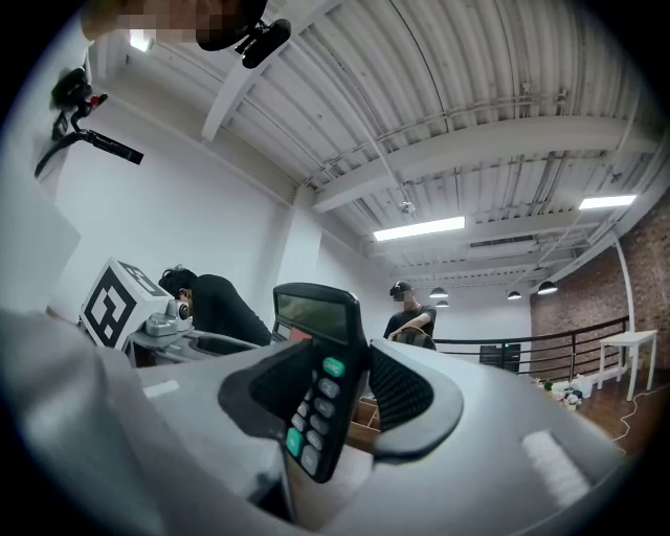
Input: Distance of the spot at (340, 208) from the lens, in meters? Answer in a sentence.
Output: The estimated depth of the spot at (340, 208) from the camera is 2.583 meters.
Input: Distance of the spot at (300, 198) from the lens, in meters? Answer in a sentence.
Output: The estimated depth of the spot at (300, 198) from the camera is 2.016 meters.
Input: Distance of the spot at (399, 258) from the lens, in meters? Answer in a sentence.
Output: The estimated depth of the spot at (399, 258) from the camera is 4.146 meters.
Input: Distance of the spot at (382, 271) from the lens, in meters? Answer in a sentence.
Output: The estimated depth of the spot at (382, 271) from the camera is 4.208 meters.
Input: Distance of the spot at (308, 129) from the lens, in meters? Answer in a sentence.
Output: The estimated depth of the spot at (308, 129) from the camera is 1.355 meters.
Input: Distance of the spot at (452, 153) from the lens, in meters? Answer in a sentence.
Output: The estimated depth of the spot at (452, 153) from the camera is 1.033 meters.
